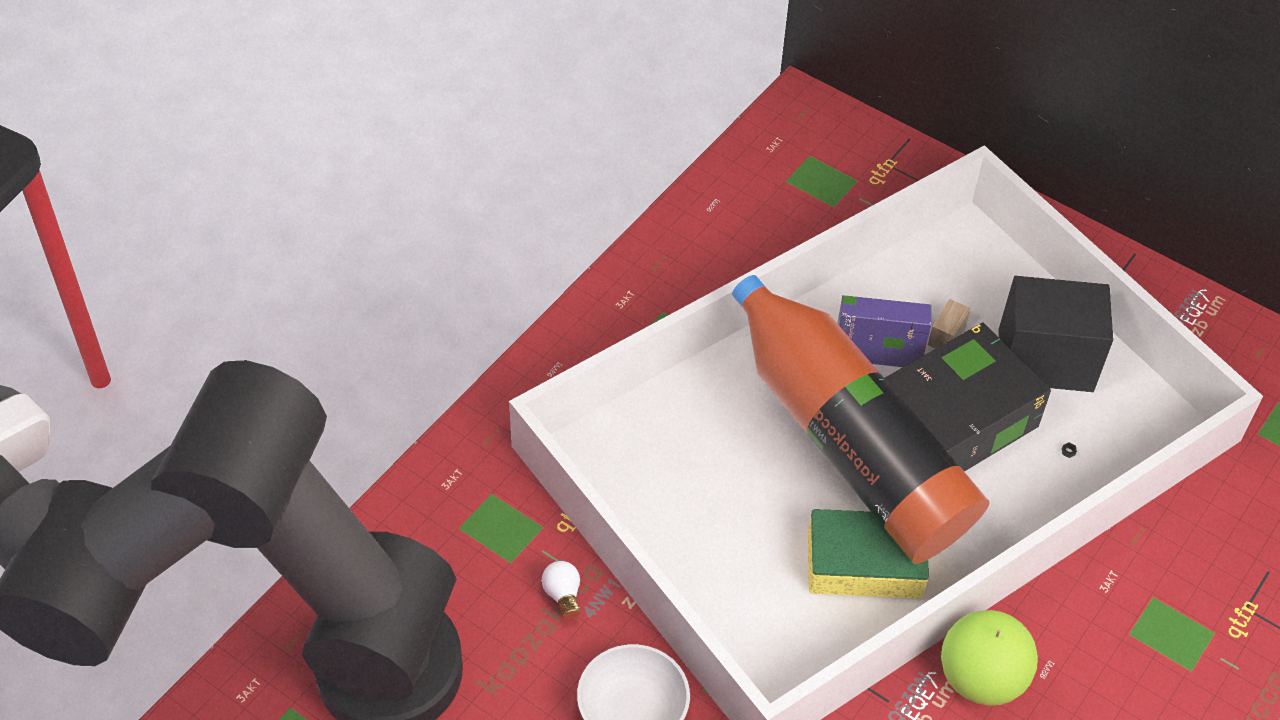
Need to know if the block seen at (x=949, y=323) is further from the camera than the surface at (x=223, y=474). Answer yes or no.

Yes

Relative to the camera, is the bottle seen at (x=860, y=423) nearer than the surface at (x=817, y=288)? Answer yes or no.

Yes

camera to the box seen at (x=886, y=328) distance pls
I need it in metres. Leave out the unit.

1.80

the depth at the bulb seen at (x=563, y=587)? I need it in metres. Leave out the unit.

1.66

More than 1 m between the camera and the surface at (x=1151, y=491)? Answer yes or no.

Yes

